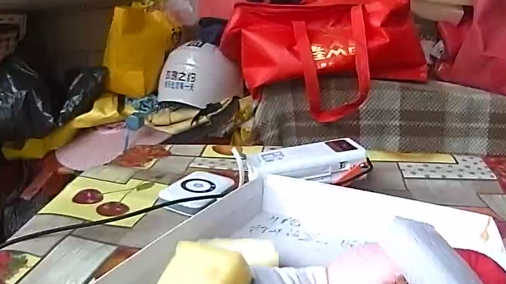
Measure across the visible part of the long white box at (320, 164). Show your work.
Physical span ≈ 15.1 cm
Endpoints: (248, 174), (368, 158)
Apparent span = √((368 - 248)² + (174 - 158)²) = 121 px
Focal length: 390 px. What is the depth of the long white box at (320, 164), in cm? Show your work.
Distance from the camera = focal length · physical span / apparent span = 390 · 15.1 / 121 = 48.7 cm
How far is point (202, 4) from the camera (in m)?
0.835
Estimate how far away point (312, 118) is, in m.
0.747
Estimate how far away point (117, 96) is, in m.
0.873
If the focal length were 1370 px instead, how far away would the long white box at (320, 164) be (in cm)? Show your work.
Distance from the camera = focal length · physical span / apparent span = 1370 · 15.1 / 121 = 171.0 cm
